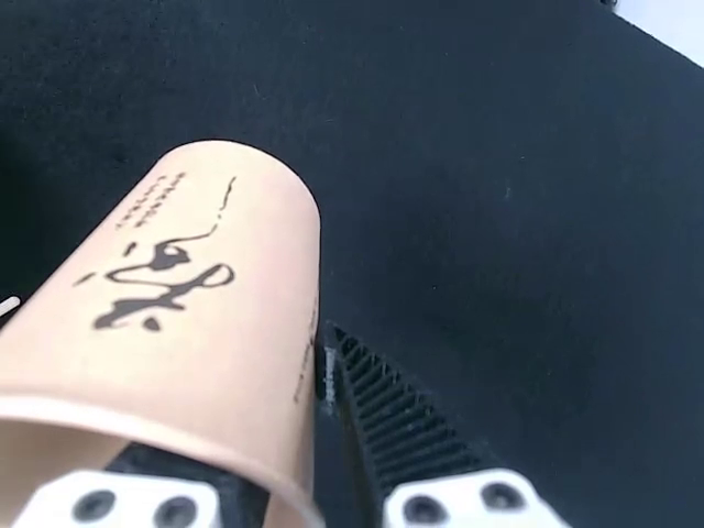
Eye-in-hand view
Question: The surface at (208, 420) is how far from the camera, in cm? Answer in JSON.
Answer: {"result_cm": 8.5}

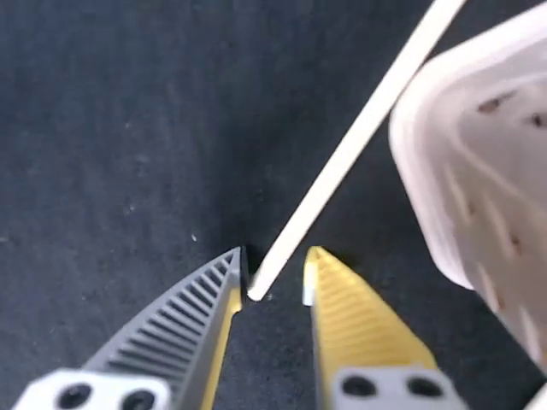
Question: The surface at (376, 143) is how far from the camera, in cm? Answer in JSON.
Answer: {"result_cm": 12.2}

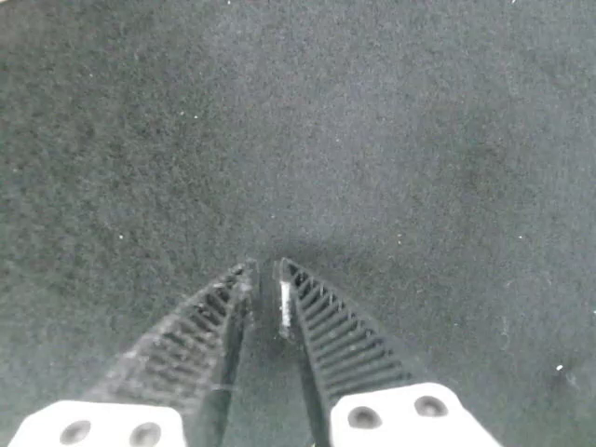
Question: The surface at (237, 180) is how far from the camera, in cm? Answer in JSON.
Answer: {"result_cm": 14.9}

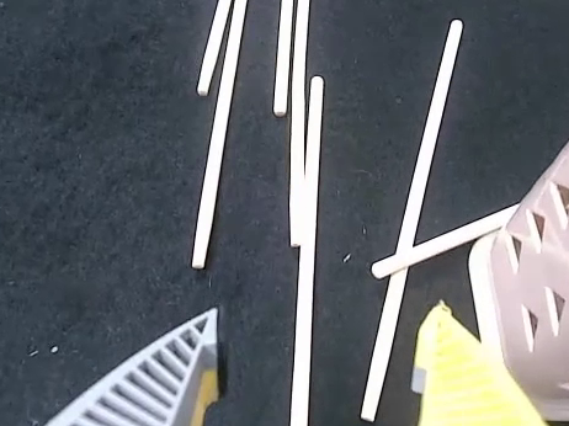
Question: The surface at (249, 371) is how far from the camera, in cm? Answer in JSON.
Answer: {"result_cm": 19.5}

